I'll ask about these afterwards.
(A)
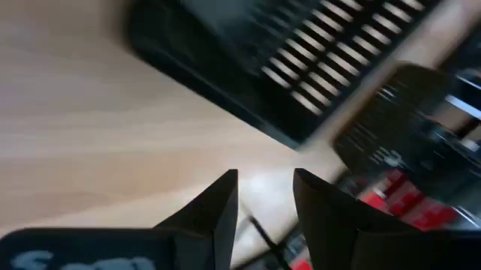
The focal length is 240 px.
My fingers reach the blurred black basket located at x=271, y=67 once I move 7 millimeters right, 43 millimeters up and 55 millimeters forward.
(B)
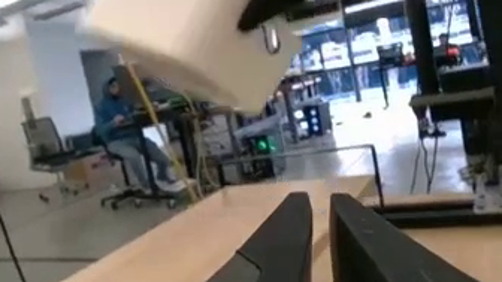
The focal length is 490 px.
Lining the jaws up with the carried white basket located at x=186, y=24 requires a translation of 76 millimeters left and 9 millimeters up.
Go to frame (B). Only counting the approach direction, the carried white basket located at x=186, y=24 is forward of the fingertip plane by 286 millimeters.
